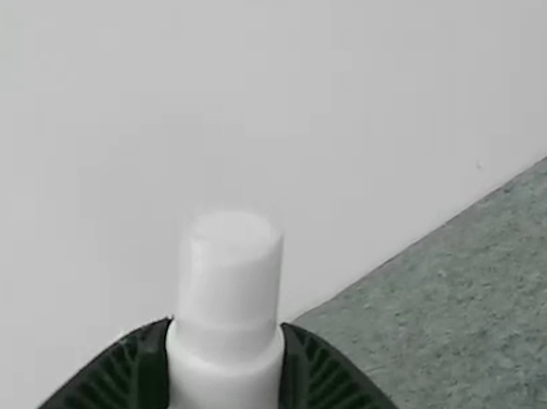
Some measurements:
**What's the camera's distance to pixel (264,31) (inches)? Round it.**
15

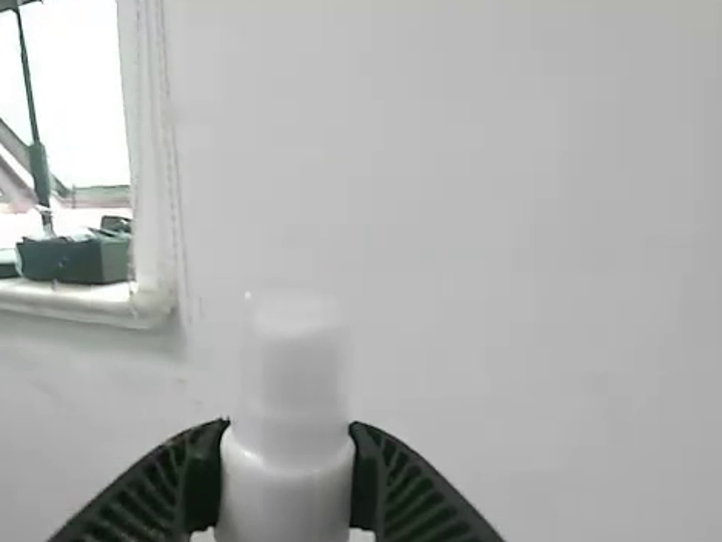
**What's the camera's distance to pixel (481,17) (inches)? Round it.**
19

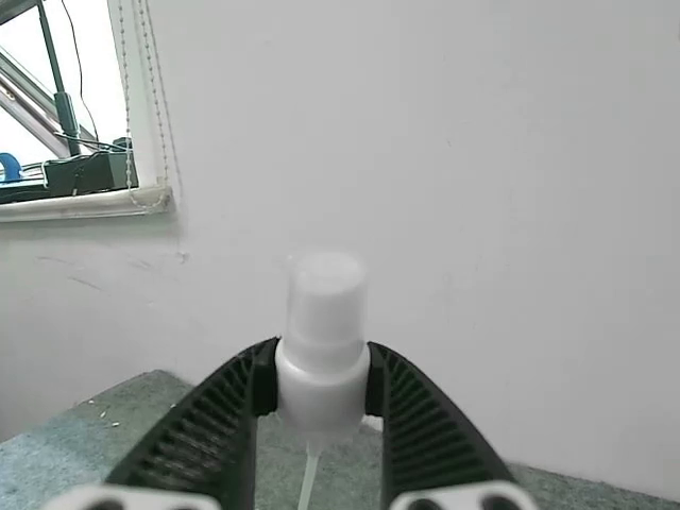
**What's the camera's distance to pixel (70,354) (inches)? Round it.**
31

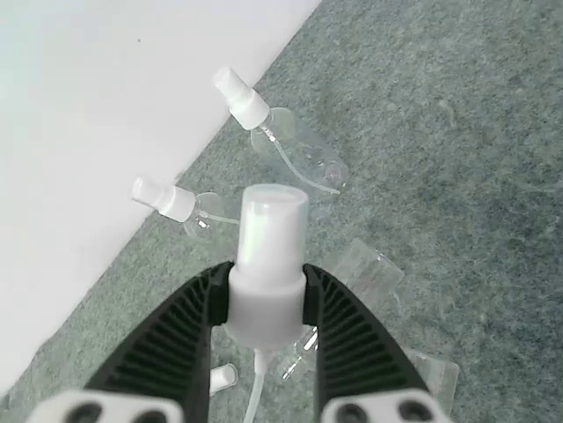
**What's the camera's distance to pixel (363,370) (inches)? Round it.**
3

